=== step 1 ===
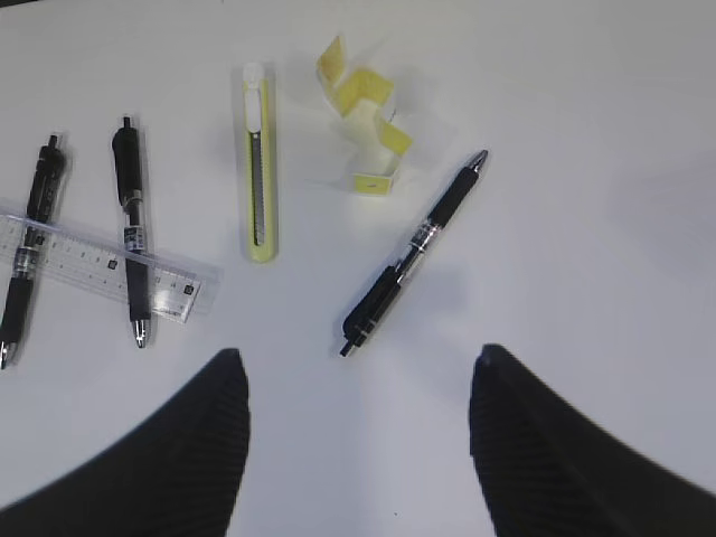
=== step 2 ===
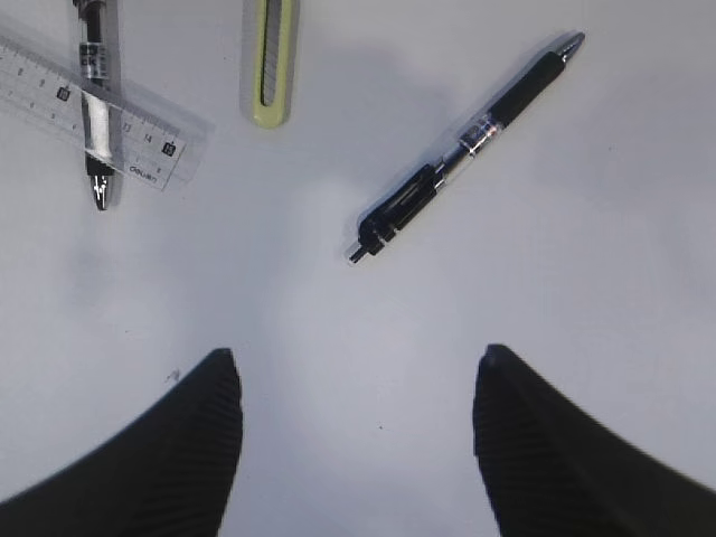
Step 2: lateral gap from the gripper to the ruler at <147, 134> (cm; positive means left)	8.9
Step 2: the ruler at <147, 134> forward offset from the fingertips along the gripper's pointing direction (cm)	14.7
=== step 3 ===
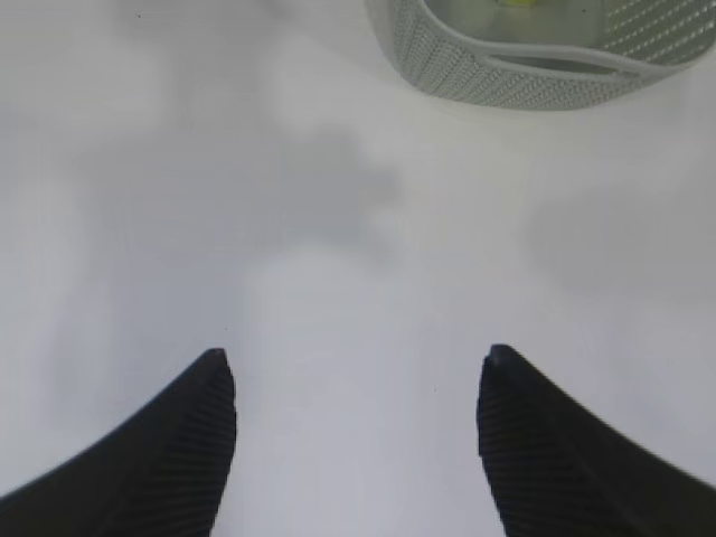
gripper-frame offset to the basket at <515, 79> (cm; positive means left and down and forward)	(-7.7, -3.9, 16.2)
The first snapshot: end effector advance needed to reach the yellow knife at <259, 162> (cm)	23.3
